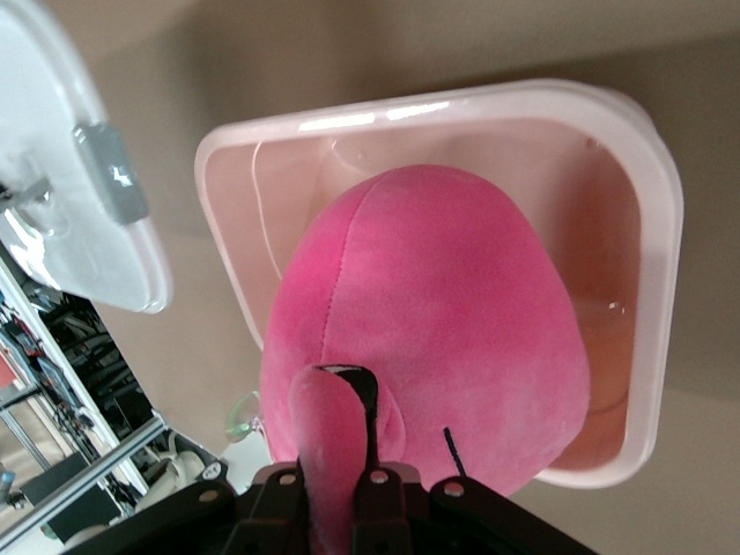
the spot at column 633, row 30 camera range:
25.9 centimetres.
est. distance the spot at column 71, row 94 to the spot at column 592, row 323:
40.6 centimetres.
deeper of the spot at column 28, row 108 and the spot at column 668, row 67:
The spot at column 28, row 108.
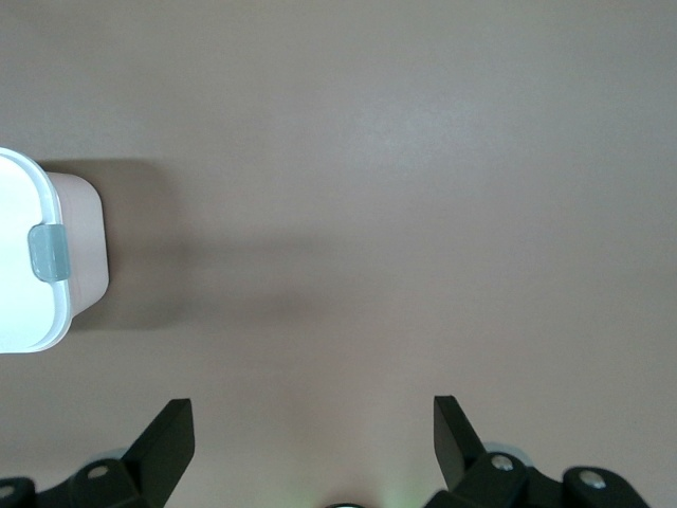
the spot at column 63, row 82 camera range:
57.0 centimetres.
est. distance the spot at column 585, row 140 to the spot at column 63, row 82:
74.0 centimetres.
